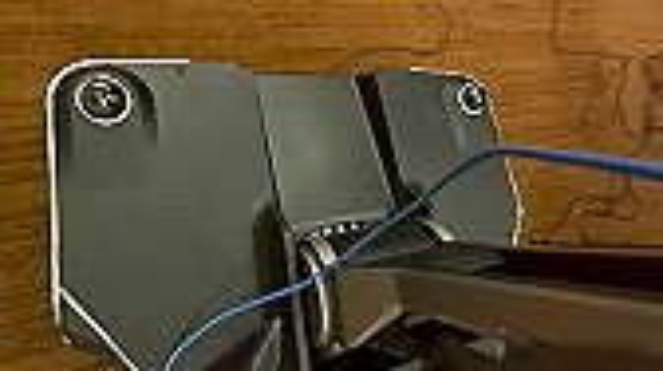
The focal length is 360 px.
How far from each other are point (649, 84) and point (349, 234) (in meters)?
1.431

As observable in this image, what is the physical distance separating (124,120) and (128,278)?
169 millimetres

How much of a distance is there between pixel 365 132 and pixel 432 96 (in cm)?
13.1

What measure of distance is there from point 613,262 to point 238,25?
2.297 ft

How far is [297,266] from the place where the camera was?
0.377m

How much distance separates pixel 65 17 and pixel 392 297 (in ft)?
2.459

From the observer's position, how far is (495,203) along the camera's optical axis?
1.928 feet

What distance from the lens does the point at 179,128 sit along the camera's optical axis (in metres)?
0.415

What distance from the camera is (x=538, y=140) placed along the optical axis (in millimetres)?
1038

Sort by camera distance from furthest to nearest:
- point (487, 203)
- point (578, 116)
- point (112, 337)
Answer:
1. point (578, 116)
2. point (487, 203)
3. point (112, 337)

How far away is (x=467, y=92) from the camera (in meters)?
0.601

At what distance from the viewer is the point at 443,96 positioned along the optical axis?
0.593 m

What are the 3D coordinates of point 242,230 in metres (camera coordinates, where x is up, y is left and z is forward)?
(-0.052, 0.101, 0.409)

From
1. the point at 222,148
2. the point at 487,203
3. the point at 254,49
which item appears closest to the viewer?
the point at 222,148

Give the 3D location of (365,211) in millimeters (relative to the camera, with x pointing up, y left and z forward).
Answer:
(-37, -48, 513)

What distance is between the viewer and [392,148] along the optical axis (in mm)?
530

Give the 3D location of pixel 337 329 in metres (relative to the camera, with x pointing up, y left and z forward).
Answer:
(-0.138, -0.006, 0.342)

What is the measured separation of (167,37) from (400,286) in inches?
27.84

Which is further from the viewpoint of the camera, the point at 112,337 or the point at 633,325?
the point at 112,337

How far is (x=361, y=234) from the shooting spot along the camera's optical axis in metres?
0.388

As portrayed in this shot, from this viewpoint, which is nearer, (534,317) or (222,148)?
(534,317)

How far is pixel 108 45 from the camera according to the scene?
2.191 ft

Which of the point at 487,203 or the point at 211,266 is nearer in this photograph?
the point at 211,266
